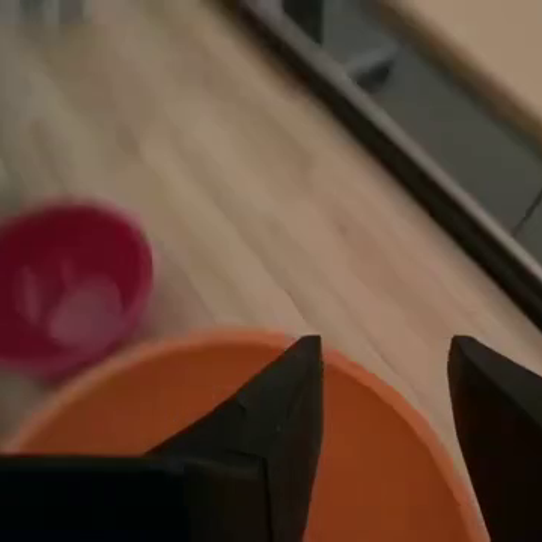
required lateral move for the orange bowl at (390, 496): Right.
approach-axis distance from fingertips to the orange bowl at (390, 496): 10.4 centimetres.
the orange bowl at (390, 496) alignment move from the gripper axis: 1.9 centimetres to the right and 14.5 centimetres down.
